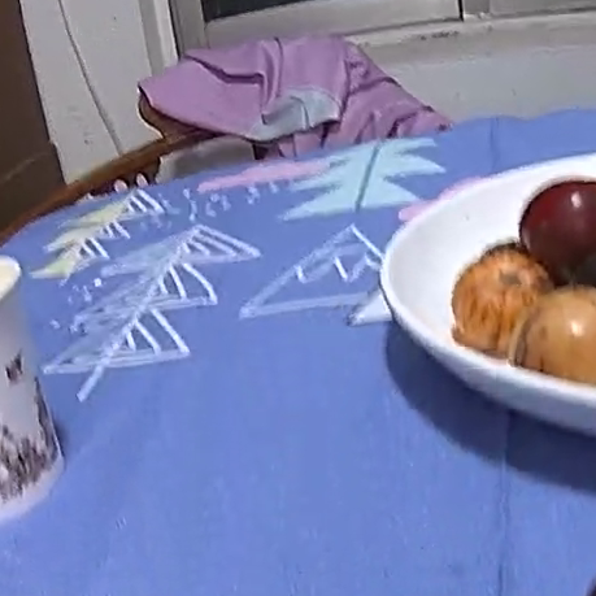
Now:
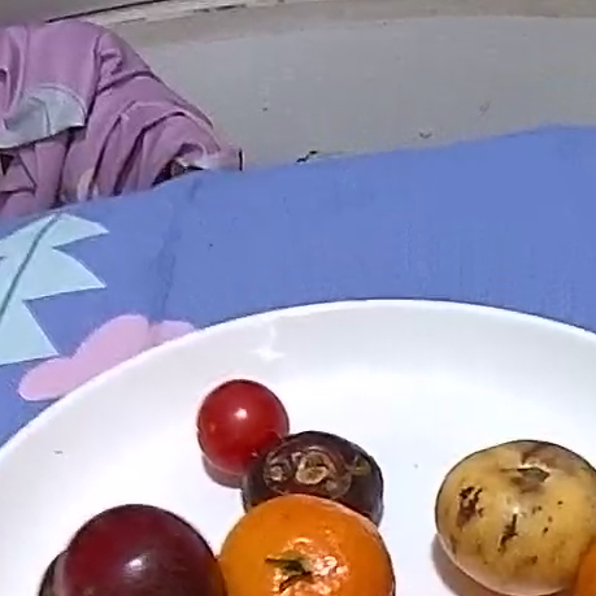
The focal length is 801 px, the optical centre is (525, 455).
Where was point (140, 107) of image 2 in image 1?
[390, 105]
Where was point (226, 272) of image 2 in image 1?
[539, 161]
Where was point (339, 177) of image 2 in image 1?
out of view
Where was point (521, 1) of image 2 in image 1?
out of view
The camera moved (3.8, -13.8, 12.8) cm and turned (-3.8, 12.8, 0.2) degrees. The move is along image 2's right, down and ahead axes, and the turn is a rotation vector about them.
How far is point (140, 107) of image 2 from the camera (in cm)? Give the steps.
Match in image 1: (390, 105)
Lens distortion: too large to triangulate
Depth by eye ≈ 75.1 cm
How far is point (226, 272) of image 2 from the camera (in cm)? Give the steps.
Match in image 1: (539, 161)
Lens distortion: too large to triangulate
Depth by eye ≈ 34.3 cm
